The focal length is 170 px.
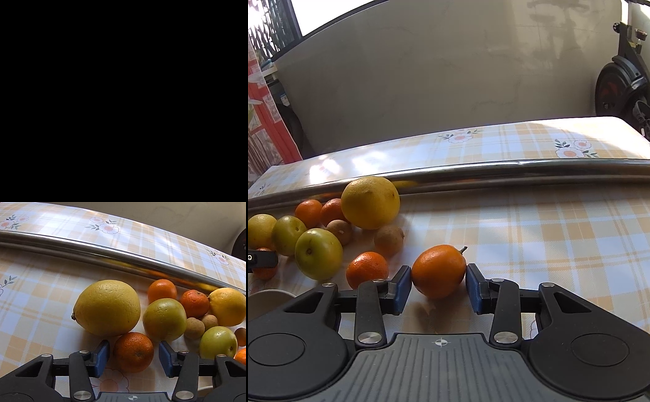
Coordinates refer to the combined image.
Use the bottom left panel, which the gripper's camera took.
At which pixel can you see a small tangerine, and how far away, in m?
[134, 350], 0.151 m

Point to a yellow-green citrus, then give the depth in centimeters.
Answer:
(164, 320), 17.0 centimeters

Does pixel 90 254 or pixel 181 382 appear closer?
pixel 181 382

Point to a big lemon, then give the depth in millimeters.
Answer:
(107, 308), 154 millimeters

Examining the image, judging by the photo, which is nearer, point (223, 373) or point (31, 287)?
point (223, 373)

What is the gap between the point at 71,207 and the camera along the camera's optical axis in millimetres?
361

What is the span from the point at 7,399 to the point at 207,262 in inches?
15.12

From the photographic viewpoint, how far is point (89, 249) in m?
0.227

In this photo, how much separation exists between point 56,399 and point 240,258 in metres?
1.432

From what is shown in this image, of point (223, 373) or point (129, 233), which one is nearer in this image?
point (223, 373)

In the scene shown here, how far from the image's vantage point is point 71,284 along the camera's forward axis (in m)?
0.217

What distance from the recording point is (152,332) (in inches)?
7.00

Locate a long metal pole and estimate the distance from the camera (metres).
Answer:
(90, 252), 0.228 metres

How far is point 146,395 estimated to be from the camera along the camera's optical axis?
60 mm

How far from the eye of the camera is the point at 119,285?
6.56 inches

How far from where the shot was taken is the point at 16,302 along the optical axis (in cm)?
18.3

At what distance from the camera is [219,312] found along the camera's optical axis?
210mm

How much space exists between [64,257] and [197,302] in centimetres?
19.2

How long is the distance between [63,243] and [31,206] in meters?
0.248

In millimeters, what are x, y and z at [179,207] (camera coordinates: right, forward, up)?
(468, 1252, 803)

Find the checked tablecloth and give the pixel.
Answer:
[20, 309]

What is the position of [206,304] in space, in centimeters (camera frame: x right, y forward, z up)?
(11.0, 21.0, -0.4)
